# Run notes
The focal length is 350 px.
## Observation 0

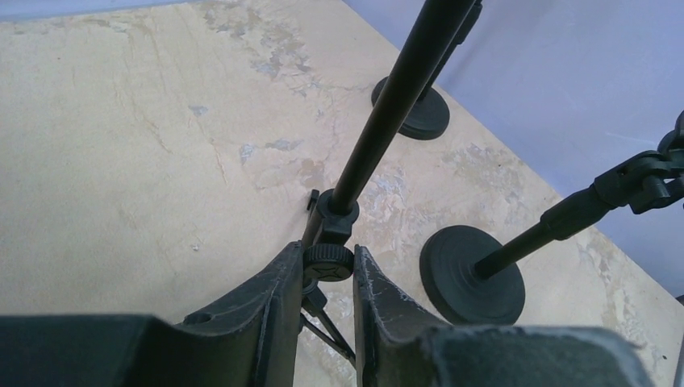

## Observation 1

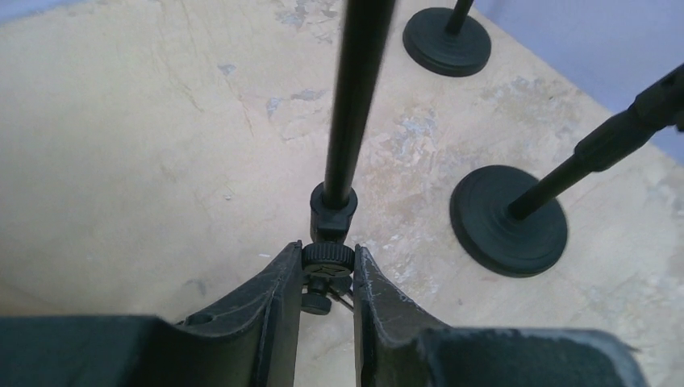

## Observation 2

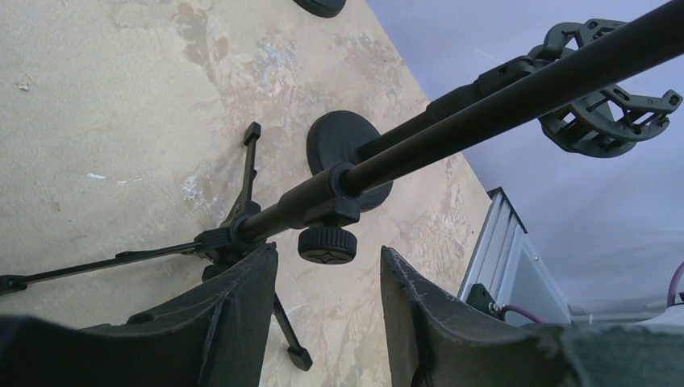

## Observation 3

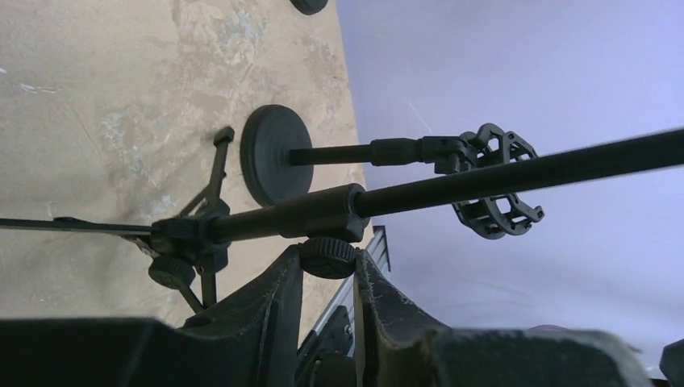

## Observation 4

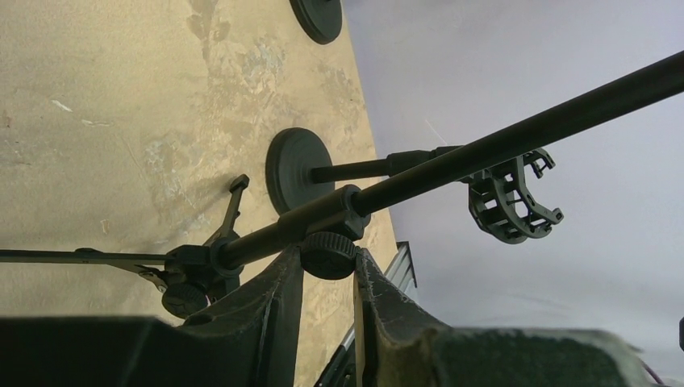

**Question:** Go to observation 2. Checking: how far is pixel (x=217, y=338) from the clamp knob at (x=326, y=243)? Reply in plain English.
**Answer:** About 5.2 centimetres apart.

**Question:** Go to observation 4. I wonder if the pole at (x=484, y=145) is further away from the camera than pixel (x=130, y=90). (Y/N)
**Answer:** N.

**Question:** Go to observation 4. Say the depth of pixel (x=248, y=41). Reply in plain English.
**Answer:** Roughly 33.3 centimetres.

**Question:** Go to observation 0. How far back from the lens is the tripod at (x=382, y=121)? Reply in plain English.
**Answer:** 10.3 centimetres.

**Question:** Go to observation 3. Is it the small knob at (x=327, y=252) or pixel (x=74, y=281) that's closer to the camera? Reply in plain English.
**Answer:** That's the small knob at (x=327, y=252).

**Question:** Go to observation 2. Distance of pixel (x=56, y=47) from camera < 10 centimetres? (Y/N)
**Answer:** N.

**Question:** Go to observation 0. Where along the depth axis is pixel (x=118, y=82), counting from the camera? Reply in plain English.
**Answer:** Looks like 34.5 centimetres.

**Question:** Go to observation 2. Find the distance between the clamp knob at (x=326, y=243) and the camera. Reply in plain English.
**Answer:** I'd say 12.1 centimetres.

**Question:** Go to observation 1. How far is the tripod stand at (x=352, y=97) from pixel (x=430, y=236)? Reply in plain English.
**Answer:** Around 24.6 centimetres, point to point.

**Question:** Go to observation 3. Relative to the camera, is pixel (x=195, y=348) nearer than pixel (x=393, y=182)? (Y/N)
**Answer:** Y.

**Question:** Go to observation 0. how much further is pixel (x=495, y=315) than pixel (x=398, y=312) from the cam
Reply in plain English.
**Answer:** Roughly 23.5 centimetres farther from the camera.

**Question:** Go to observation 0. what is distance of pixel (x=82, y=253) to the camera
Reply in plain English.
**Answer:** I'd estimate 25.1 centimetres.

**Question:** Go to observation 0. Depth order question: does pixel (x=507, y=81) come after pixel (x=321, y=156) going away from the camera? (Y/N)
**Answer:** Y.

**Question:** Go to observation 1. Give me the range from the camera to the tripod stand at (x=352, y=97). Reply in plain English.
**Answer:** Around 8.4 centimetres.

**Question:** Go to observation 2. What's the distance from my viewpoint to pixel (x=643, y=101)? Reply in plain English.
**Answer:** Maybe 21.9 centimetres.

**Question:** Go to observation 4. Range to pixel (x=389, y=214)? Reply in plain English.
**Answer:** Approximately 61.7 centimetres.

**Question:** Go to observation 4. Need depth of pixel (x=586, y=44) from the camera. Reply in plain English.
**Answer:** Around 44.4 centimetres.

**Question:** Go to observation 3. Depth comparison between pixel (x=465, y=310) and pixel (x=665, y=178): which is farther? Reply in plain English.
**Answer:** Pixel (x=465, y=310) sits farther back.

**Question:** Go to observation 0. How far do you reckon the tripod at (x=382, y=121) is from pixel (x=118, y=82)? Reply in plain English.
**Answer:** About 35.4 centimetres.

